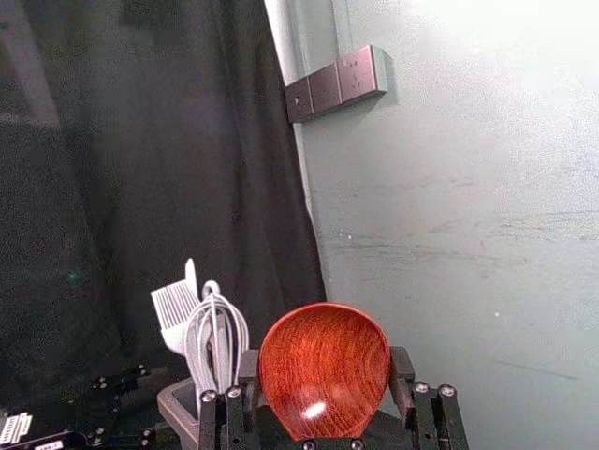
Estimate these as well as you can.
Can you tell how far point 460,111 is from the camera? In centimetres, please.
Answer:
63.3 centimetres
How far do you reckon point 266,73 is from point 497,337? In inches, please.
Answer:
29.6 inches
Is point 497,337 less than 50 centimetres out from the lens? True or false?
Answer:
False
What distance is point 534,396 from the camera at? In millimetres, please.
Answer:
646 millimetres
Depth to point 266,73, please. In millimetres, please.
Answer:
883 millimetres
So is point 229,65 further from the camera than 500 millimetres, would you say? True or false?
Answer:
True
